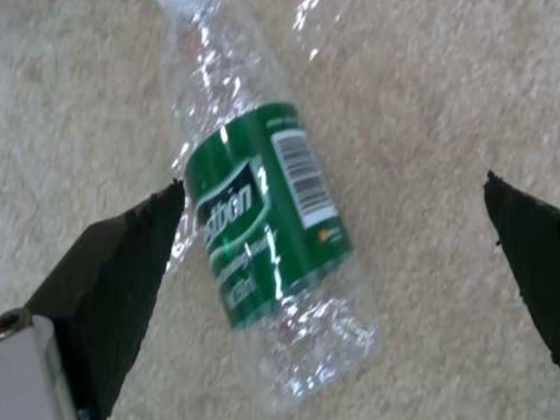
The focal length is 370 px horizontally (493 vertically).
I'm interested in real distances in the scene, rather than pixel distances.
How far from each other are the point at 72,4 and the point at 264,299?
189 mm

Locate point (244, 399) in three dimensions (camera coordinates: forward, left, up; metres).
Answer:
(0.199, 0.018, -0.075)

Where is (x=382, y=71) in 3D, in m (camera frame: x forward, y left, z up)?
(0.208, -0.059, 0.060)

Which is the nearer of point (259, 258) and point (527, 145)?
point (259, 258)

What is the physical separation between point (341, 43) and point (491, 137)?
0.093 metres

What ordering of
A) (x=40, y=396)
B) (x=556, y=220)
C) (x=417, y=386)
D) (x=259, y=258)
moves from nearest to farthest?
1. (x=40, y=396)
2. (x=556, y=220)
3. (x=259, y=258)
4. (x=417, y=386)

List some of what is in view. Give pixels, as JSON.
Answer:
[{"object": "clear green-label bottle", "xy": [268, 226]}]

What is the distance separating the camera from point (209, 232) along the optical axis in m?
0.152

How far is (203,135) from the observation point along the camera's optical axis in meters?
0.153

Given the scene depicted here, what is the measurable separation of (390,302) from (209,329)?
3.87 inches

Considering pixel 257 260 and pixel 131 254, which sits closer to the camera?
pixel 131 254

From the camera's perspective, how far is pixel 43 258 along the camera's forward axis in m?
0.216

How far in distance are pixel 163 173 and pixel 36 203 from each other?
7.3cm

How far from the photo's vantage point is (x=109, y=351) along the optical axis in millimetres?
85

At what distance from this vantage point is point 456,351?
19.3 centimetres

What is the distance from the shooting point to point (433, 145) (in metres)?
0.202

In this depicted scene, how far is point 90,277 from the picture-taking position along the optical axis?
0.082 meters

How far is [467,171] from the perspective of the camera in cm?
19.9
